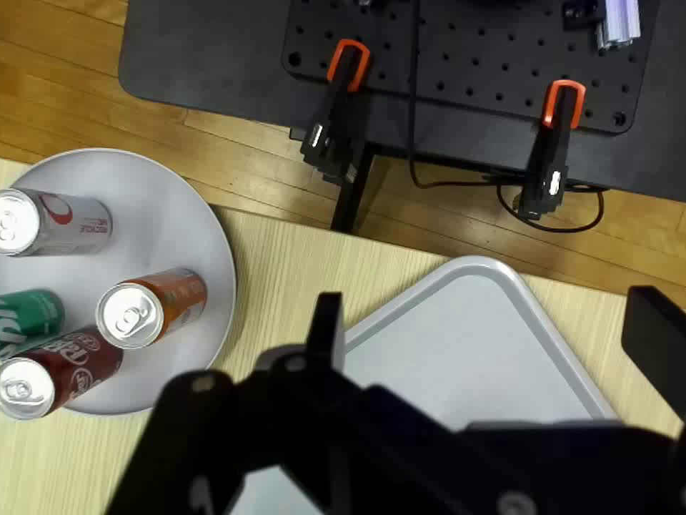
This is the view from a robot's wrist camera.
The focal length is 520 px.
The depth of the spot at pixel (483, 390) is fifty-one centimetres.
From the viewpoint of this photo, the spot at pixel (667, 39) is forty-four centimetres away.
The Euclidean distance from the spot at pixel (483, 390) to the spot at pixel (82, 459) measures forty-one centimetres.
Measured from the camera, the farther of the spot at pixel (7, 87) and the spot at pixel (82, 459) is the spot at pixel (7, 87).
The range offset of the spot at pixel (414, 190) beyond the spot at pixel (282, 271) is seventy-six centimetres.
